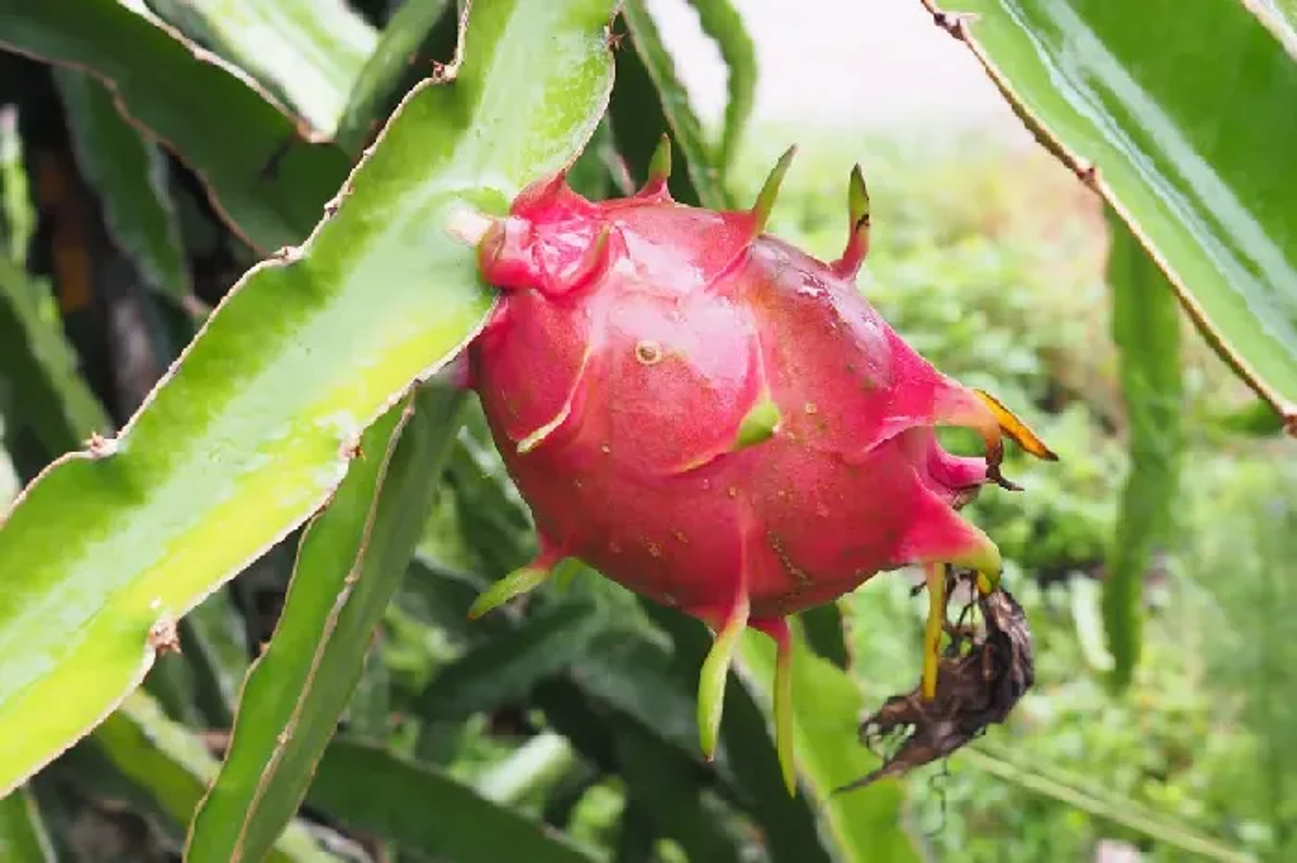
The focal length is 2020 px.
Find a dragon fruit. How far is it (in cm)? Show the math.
Position in the image: (723, 417)
Endpoints: (467, 234), (990, 589)
Span in pixels = √((990 − 467)² + (589 − 234)²) = 632 px
True span ≈ 12.2 cm
Depth = focal length × true span / span in pixels = 2020 × 12.2 / 632 = 39.0 cm
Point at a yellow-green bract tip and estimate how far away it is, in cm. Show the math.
Position in the image: (771, 189)
Endpoints: (755, 230), (793, 145)
Span in pixels = √((793 − 755)² + (230 − 145)²) = 93 px
True span ≈ 1.8 cm
Depth = focal length × true span / span in pixels = 2020 × 1.8 / 93 = 39.1 cm
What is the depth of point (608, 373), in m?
0.387
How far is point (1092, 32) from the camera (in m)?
0.415
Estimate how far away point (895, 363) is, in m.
0.397
